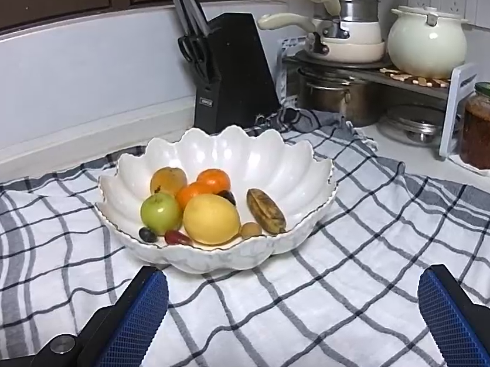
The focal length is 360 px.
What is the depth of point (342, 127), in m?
0.712
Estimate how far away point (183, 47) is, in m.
0.625
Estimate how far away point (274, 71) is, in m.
0.773
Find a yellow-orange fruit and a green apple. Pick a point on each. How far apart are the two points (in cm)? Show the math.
Yellow-orange fruit: pixel (169, 181), depth: about 44.4 cm
Green apple: pixel (160, 212), depth: about 38.2 cm
Gap in the image plane: about 3.4 cm
Depth gap = 44.4 - 38.2 = 6.2 cm
Straight-line distance = sqrt(gap in the image plane^2 + depth gap^2) = sqrt(3.4^2 + 6.2^2) = 7.1 cm
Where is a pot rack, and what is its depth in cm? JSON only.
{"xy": [405, 83], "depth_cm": 60.8}
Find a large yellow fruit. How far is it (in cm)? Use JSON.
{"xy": [211, 219], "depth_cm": 37.1}
